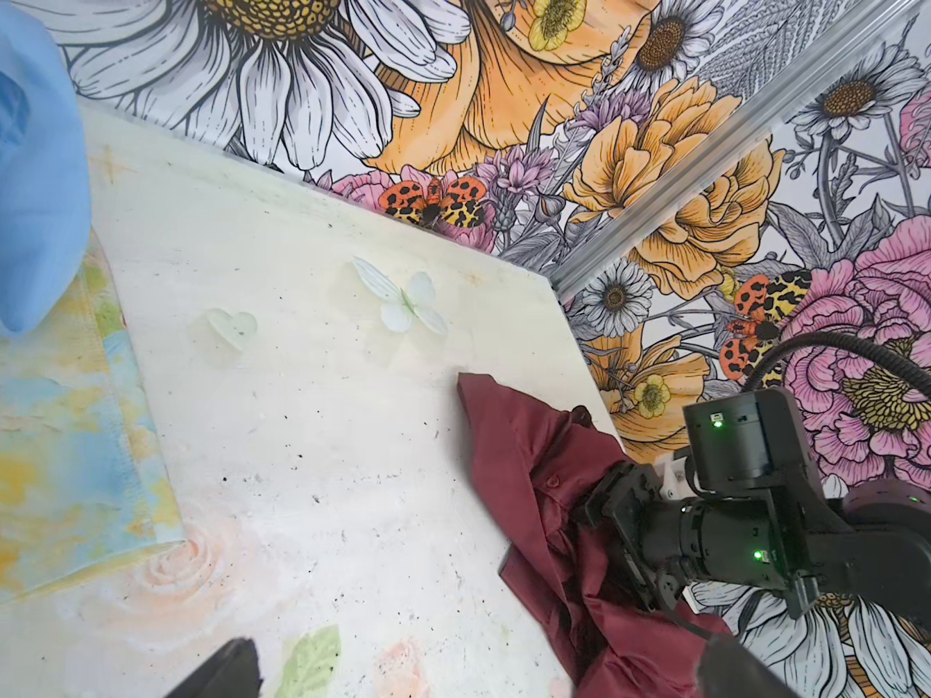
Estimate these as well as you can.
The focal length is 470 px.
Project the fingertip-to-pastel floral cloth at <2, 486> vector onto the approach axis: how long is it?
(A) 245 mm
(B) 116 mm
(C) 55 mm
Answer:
(B) 116 mm
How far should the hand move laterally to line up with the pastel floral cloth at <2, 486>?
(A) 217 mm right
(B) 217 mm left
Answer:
(B) 217 mm left
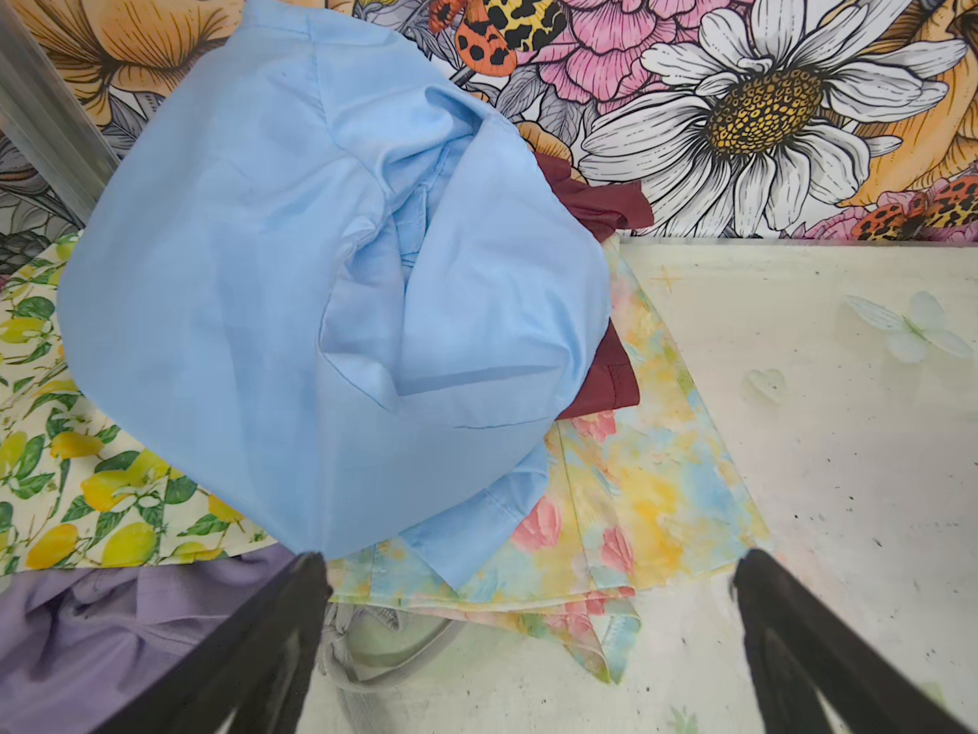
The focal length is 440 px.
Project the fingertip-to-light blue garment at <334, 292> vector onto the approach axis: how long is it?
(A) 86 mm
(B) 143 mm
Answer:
(B) 143 mm
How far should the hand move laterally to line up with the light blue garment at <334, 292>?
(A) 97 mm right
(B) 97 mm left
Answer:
(B) 97 mm left
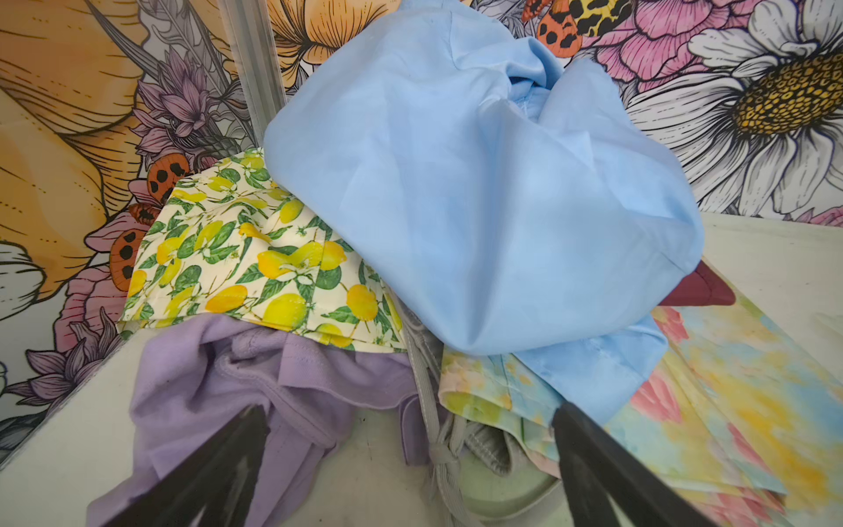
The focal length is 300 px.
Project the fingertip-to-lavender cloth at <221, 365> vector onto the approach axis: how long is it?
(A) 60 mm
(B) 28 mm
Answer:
(A) 60 mm
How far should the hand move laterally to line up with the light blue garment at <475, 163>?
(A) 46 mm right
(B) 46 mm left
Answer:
(A) 46 mm right
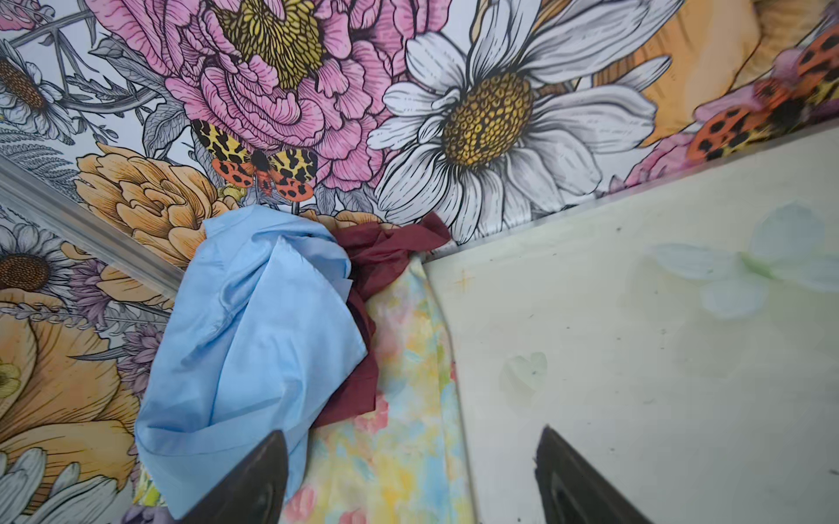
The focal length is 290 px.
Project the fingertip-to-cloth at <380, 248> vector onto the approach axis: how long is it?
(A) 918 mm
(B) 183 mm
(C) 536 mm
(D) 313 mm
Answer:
(D) 313 mm
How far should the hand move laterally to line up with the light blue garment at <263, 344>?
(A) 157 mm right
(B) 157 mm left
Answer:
(B) 157 mm left
